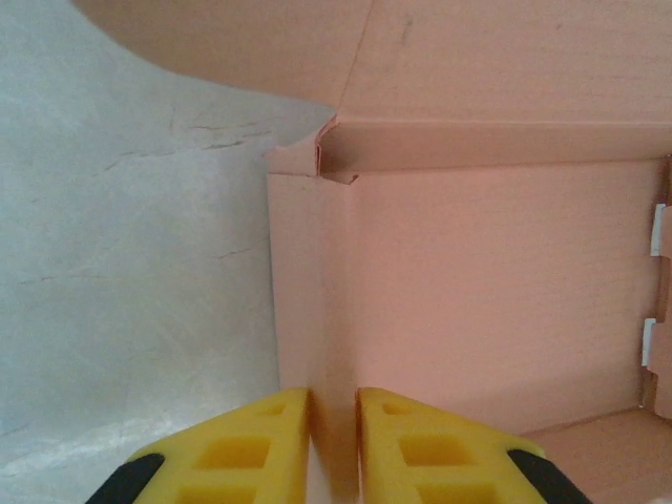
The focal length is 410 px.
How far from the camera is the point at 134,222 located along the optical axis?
3.77 inches

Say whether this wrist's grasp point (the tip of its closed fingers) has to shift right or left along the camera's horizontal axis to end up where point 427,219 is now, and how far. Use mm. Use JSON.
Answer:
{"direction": "right", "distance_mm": 28}

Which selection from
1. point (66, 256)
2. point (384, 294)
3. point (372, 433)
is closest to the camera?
point (372, 433)

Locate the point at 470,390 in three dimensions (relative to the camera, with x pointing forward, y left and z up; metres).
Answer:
(0.139, -0.048, -0.046)

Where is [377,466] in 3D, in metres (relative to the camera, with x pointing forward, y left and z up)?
(0.060, -0.007, -0.031)

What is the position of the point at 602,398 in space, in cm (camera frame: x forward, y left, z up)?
(15.9, -10.6, -5.6)

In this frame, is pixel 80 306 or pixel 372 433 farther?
pixel 80 306

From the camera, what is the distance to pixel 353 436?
0.082 meters

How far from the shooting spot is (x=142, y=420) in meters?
0.104

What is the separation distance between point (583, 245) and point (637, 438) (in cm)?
7.4

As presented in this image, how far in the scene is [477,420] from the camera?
143 mm

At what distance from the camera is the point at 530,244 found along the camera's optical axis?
0.449ft

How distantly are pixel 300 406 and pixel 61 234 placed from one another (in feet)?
0.209

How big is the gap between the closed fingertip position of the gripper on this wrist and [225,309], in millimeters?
39

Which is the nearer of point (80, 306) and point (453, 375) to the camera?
point (80, 306)

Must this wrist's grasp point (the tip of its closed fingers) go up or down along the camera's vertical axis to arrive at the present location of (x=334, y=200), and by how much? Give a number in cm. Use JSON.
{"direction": "up", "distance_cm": 4.5}

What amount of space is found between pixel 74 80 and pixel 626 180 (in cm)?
17.1

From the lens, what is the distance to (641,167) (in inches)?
5.78

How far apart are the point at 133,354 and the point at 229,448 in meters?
0.044

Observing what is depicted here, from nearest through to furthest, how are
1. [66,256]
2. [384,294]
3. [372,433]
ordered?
[372,433], [66,256], [384,294]

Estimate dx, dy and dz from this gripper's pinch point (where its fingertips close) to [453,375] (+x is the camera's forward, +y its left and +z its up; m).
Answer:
(0.043, -0.040, -0.005)

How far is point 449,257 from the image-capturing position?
128mm

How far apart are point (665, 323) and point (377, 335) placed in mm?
119

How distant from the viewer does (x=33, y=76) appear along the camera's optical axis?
0.271 ft

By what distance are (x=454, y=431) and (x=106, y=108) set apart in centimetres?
9.5

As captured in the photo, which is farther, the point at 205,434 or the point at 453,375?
the point at 453,375

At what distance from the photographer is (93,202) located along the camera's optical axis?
0.091 meters
